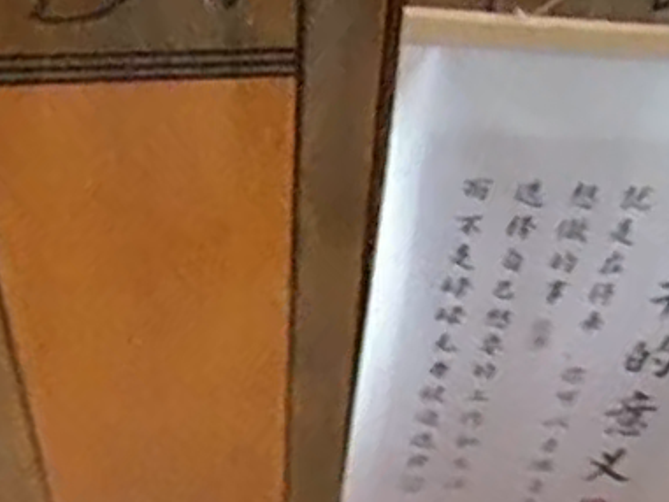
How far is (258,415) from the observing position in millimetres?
1089

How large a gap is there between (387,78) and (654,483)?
2.190 feet

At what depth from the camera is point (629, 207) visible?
91.2 cm

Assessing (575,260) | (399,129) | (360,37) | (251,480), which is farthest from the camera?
(251,480)

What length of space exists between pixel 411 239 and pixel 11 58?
367 millimetres

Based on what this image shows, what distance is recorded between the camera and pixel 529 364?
1051 mm

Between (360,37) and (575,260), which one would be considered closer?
(360,37)

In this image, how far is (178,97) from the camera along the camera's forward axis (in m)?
0.772

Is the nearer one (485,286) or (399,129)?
(399,129)

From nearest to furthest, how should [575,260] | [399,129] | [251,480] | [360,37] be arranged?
1. [360,37]
2. [399,129]
3. [575,260]
4. [251,480]

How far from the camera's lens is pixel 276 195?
0.858 m

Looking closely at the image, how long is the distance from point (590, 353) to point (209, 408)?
0.380 m

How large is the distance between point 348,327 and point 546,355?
0.672 feet

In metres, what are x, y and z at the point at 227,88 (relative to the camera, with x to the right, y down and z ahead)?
(-0.076, -0.116, 0.766)

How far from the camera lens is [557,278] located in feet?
3.176

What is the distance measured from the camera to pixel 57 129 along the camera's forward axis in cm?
78.3

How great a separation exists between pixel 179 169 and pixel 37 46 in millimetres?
144

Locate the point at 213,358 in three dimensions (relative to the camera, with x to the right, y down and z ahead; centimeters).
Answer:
(-11.2, 10.0, 100.3)

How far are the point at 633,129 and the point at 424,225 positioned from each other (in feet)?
0.648

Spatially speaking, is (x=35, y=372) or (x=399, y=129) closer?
(x=399, y=129)

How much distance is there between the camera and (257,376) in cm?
103.5

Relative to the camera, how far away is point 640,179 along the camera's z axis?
88.8 centimetres

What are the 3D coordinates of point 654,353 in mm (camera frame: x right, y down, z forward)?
(323, 104, 1054)
